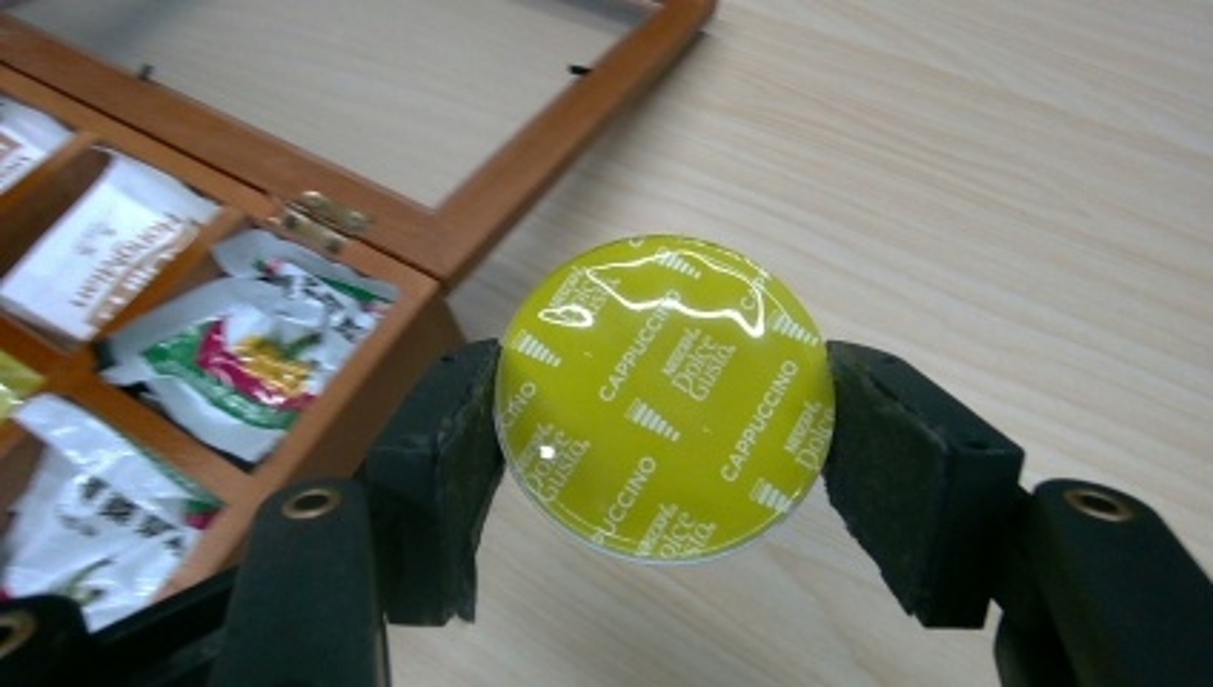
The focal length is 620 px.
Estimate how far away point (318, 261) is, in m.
0.168
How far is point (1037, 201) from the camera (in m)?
0.233
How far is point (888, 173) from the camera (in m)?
0.241
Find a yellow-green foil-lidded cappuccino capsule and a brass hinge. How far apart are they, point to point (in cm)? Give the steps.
Yellow-green foil-lidded cappuccino capsule: at (662, 399), depth ≈ 9.2 cm
Brass hinge: at (313, 216), depth ≈ 17.4 cm
Difference in the image plane ≈ 10.1 cm
Depth difference = 17.4 − 9.2 = 8.2 cm
Total distance = √(difference in the image plane² + depth difference²) = √(10.1² + 8.2²) = 13.0 cm
